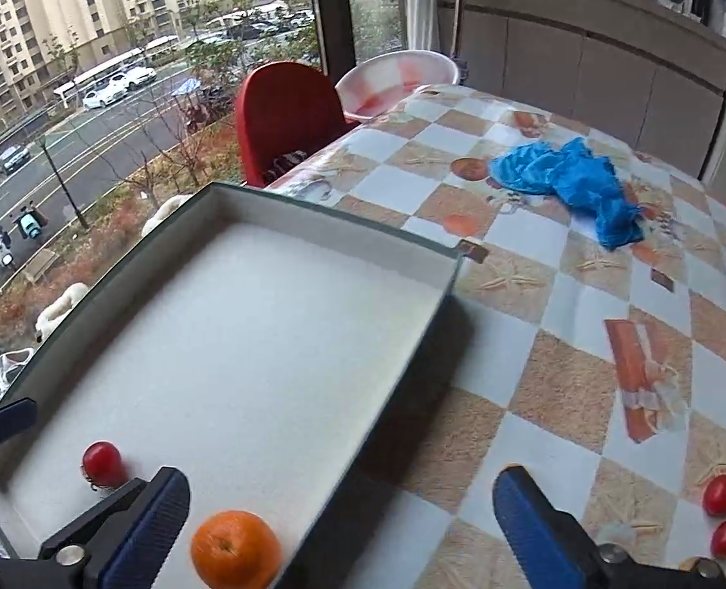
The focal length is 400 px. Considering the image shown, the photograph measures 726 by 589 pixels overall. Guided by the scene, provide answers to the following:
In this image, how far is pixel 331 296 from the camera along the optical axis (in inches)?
10.23

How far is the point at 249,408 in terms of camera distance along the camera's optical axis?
20.2cm

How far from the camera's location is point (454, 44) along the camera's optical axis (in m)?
1.268

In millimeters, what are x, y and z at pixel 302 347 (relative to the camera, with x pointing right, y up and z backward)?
(-36, -31, -231)

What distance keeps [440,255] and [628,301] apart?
157mm

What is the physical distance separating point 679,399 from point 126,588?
0.301 metres

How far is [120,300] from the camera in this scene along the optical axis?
25.1 centimetres

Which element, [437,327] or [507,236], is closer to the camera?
[437,327]

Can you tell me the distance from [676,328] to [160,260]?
0.402 metres

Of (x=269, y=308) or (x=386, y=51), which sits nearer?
(x=269, y=308)

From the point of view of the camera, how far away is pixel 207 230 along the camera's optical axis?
1.020 ft

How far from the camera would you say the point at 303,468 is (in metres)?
0.179

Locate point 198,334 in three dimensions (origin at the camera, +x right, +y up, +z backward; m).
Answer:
(-0.105, -0.023, -0.238)

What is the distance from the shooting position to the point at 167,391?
0.209 metres

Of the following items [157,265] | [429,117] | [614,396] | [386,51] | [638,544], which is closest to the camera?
[638,544]

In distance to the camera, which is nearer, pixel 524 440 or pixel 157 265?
pixel 524 440

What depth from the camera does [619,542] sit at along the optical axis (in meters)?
0.142

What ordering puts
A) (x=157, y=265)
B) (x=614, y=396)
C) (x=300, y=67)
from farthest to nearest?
(x=300, y=67) > (x=157, y=265) > (x=614, y=396)

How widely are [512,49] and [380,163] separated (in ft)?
4.369

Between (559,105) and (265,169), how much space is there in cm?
118.1

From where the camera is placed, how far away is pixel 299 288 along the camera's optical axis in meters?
0.265

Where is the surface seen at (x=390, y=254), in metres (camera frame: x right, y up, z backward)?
(0.019, 0.027, -0.268)

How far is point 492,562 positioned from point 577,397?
0.109m
